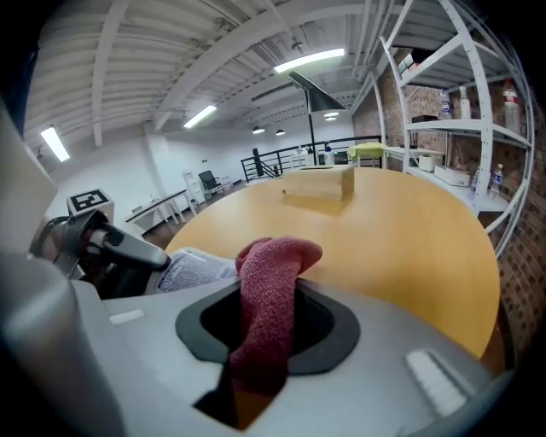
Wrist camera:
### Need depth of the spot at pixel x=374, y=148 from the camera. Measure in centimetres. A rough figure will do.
162

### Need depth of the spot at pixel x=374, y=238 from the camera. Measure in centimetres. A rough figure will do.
19

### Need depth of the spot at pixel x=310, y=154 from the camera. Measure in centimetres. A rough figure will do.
63

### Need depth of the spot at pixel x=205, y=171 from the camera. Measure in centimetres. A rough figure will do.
375

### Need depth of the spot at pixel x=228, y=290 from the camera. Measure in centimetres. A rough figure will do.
8

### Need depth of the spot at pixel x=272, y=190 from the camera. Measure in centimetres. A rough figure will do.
58

